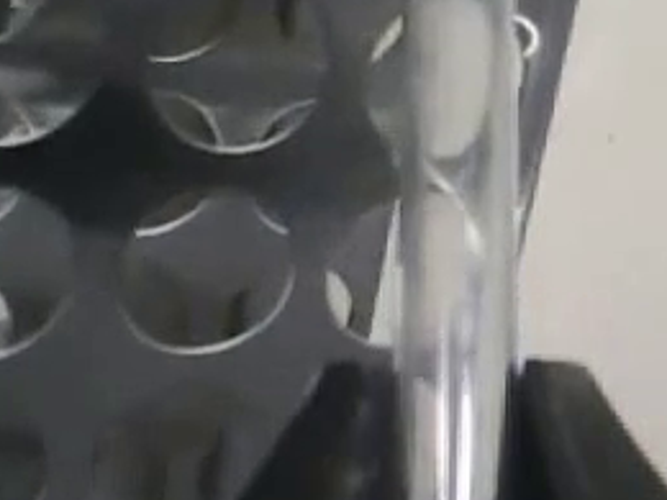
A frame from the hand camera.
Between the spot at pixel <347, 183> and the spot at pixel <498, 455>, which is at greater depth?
spot at pixel <347, 183>
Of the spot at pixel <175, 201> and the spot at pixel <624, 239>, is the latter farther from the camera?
Yes.
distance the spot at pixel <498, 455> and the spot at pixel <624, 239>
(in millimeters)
189
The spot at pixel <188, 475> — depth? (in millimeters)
169
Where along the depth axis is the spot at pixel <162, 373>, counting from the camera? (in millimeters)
158
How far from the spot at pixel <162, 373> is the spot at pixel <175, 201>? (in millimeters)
22
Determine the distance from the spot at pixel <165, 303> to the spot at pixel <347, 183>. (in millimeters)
26
